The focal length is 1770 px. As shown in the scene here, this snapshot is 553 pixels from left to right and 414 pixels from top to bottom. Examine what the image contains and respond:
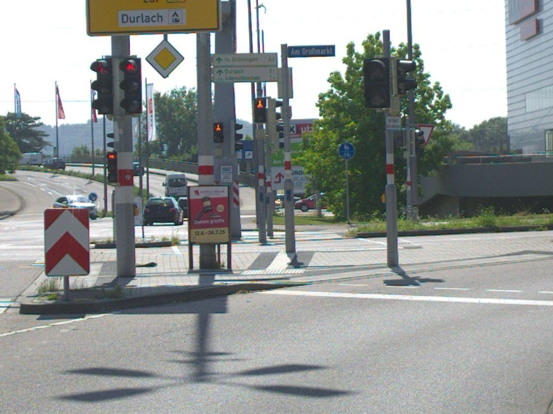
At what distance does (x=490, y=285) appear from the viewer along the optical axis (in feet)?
76.3

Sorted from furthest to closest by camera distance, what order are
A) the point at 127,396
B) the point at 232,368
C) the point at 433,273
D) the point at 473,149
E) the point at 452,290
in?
the point at 473,149 → the point at 433,273 → the point at 452,290 → the point at 232,368 → the point at 127,396

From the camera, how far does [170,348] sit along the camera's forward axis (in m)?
16.1

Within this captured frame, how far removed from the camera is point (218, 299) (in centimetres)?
2163

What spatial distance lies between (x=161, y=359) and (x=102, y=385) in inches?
67.4

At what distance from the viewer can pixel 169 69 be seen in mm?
25568

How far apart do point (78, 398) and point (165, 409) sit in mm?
999

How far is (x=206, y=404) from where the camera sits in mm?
12126

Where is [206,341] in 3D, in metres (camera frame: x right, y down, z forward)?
(-0.65, 1.26, 16.58)

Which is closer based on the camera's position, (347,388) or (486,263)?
(347,388)

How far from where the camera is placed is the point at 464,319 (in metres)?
18.7

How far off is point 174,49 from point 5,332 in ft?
28.3

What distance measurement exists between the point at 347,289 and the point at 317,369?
8.72 m

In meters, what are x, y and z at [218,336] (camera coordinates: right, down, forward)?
(-0.56, 1.25, 17.08)

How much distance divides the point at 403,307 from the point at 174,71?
6.78m

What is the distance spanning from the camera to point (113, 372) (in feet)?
46.6

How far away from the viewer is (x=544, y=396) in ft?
41.2

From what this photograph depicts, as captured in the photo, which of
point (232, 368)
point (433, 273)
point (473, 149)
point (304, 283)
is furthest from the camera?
point (473, 149)

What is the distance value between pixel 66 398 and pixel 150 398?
653mm

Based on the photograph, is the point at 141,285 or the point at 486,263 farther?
the point at 486,263

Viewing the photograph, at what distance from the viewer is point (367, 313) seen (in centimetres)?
1950

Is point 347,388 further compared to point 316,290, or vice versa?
point 316,290

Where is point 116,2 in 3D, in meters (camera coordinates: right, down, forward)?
(-2.31, -2.94, 25.59)
